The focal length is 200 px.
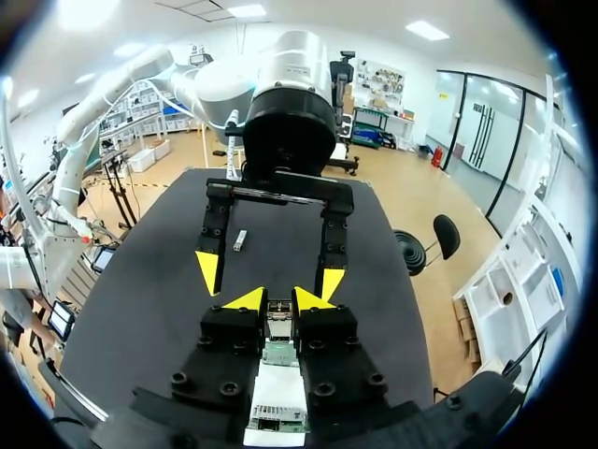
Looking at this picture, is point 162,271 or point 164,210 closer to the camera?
point 162,271

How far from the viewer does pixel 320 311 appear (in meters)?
0.084

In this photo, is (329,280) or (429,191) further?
(429,191)

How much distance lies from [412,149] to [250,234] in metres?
4.587

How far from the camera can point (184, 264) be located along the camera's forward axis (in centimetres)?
35.3

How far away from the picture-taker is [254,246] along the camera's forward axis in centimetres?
40.4

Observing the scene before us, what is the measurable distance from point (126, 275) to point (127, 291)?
0.043 meters

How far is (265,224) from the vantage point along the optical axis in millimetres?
459

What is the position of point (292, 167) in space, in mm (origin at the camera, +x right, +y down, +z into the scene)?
(5, -42, 163)

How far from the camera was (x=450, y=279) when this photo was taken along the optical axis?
1.145 m

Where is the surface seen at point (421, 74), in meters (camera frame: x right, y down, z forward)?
(2.891, -3.074, 2.589)

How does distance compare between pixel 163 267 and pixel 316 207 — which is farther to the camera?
pixel 316 207

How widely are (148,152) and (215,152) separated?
115.4 centimetres

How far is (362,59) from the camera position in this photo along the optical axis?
2657 mm

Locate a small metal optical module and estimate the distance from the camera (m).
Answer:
(277, 315), 0.104 m

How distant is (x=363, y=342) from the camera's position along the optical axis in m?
0.250

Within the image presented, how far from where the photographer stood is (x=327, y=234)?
16.9 centimetres

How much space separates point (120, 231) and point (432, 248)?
9.534ft
